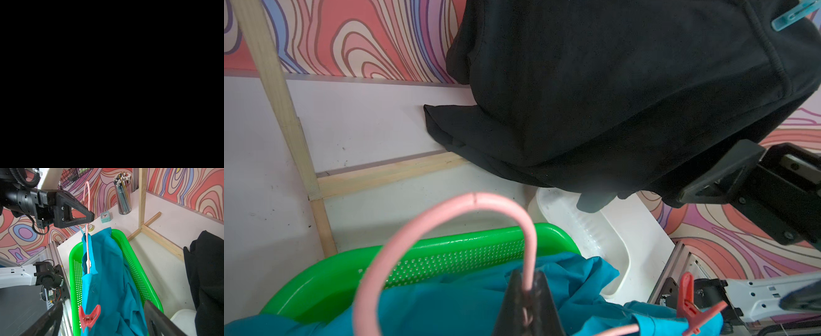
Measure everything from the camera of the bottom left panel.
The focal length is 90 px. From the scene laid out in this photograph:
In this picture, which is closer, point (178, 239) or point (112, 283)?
point (112, 283)

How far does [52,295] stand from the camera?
42.7 centimetres

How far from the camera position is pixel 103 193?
2.107 ft

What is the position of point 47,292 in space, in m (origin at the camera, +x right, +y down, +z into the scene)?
(-0.323, 0.189, 0.445)

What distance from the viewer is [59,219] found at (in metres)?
0.192

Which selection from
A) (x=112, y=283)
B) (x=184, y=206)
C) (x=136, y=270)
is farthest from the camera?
(x=184, y=206)

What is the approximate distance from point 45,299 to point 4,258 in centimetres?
36.8

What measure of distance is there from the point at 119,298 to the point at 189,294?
24.3 cm

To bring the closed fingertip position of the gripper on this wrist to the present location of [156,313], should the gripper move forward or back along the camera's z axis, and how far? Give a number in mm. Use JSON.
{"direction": "back", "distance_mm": 21}

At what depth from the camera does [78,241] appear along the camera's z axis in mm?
579

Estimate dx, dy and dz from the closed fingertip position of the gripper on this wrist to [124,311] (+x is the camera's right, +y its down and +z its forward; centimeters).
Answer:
(3.9, 11.1, 18.6)

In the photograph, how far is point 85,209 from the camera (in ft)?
0.631

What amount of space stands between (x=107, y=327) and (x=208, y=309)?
231mm

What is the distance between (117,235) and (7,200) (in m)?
0.357

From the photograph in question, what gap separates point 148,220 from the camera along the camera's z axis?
1.705 feet

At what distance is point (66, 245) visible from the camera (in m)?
0.585

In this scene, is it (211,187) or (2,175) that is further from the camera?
(211,187)

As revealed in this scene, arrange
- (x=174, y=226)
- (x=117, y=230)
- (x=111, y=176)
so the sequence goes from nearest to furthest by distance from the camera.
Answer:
(x=117, y=230) → (x=174, y=226) → (x=111, y=176)

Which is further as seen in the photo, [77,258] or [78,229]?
[78,229]

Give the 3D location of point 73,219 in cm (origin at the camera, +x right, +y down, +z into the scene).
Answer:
(-9.0, -7.0, 20.9)

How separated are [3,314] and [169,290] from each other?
789mm

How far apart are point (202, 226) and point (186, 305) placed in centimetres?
33.8

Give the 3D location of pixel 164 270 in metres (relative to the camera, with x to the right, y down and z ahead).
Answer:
(0.209, 0.071, 0.401)

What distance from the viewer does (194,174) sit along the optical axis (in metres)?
0.458

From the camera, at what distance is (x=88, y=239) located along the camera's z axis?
0.241 metres

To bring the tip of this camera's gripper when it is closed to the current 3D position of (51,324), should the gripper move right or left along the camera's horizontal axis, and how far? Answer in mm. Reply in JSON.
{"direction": "left", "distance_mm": 41}

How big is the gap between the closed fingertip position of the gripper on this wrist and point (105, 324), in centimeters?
22.0
